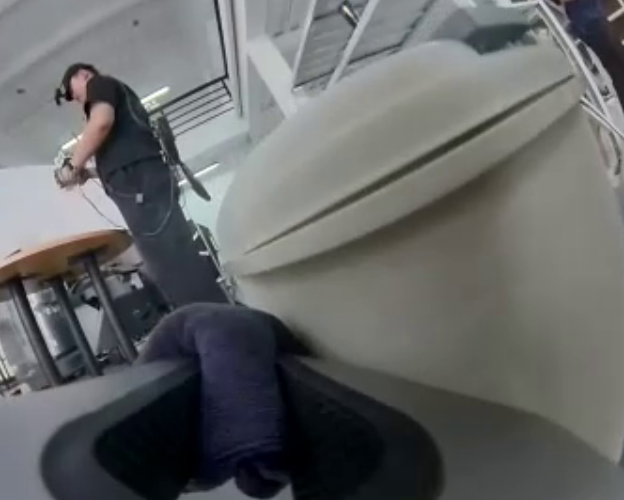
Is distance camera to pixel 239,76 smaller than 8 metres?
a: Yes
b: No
a: Yes
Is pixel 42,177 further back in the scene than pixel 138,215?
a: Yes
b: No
a: Yes
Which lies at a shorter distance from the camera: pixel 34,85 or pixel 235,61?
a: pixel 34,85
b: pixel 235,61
b: pixel 235,61
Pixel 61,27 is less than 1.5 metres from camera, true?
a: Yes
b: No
b: No
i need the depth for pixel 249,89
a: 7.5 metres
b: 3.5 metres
b: 3.5 metres
